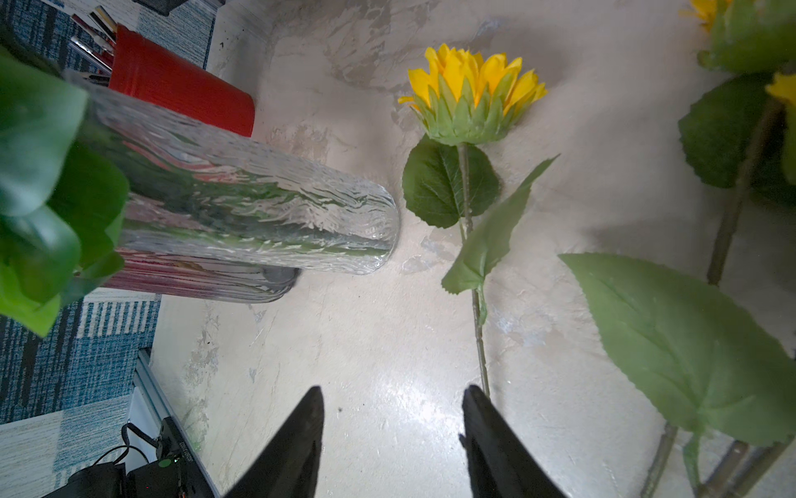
### Which vertical direction, in this photo, should the gripper move to put distance between itself and the red pen cup @ <153, 75>?
down

### With the red pen cup @ <153, 75> as reference, answer right or left: where is the big leaf @ <689, 346> in the image?
right

### With the big leaf @ <689, 346> as the destination, does the red pen cup @ <153, 75> travel closer to the camera or farther from the camera?
closer

### To land on the red pen cup @ <153, 75>, should the big leaf @ <689, 346> move up or down on screen?
up

